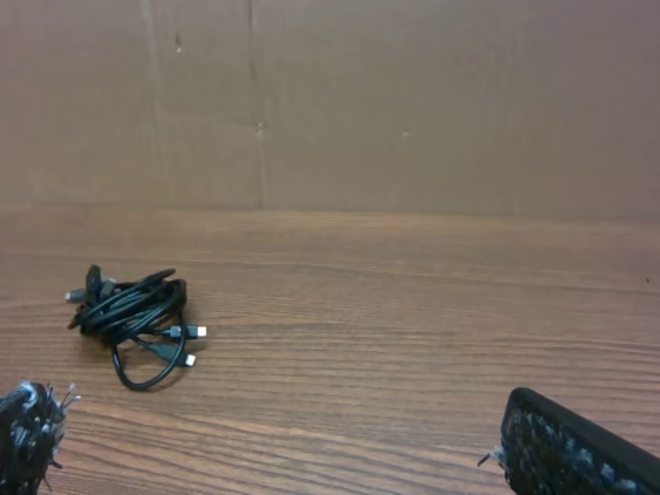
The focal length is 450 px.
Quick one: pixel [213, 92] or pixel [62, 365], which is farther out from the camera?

pixel [213, 92]

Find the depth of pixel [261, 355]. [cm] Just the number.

37.0

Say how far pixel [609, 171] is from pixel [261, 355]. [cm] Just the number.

48.5

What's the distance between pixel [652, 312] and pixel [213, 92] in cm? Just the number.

53.8

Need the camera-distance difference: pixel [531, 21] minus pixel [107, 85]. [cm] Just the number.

-7.9

